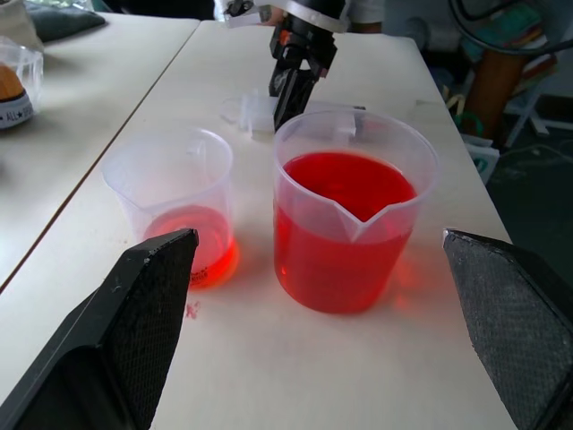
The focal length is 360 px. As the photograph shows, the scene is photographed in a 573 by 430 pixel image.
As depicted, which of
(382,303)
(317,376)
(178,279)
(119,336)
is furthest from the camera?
(382,303)

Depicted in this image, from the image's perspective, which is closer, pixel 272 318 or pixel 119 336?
pixel 119 336

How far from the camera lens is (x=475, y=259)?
85 mm

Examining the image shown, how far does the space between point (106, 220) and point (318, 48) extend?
22.8 centimetres

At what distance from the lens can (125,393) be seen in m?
0.06

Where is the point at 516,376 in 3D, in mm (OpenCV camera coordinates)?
(45, 32, 69)

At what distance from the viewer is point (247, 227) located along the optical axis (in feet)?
0.94

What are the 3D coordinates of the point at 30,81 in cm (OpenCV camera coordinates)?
(-27.4, -14.3, 37.1)

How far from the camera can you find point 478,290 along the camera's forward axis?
83mm

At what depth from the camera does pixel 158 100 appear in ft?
1.39

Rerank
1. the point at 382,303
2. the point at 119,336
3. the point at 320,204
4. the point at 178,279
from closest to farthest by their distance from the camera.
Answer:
the point at 119,336 < the point at 178,279 < the point at 320,204 < the point at 382,303

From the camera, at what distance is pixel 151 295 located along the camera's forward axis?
0.231 ft

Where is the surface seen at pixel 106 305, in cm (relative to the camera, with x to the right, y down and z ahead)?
(-3.2, 1.6, 6.2)

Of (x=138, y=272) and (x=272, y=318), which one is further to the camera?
(x=272, y=318)

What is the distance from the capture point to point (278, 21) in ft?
1.01

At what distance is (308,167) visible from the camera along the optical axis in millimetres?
224

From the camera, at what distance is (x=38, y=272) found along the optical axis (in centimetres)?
24.5

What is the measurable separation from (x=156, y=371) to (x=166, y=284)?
1.8 centimetres

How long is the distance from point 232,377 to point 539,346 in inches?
6.82

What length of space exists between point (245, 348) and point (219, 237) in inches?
2.77

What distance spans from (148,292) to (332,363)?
169mm

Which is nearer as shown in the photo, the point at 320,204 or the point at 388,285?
the point at 320,204

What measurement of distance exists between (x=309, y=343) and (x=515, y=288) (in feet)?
0.54
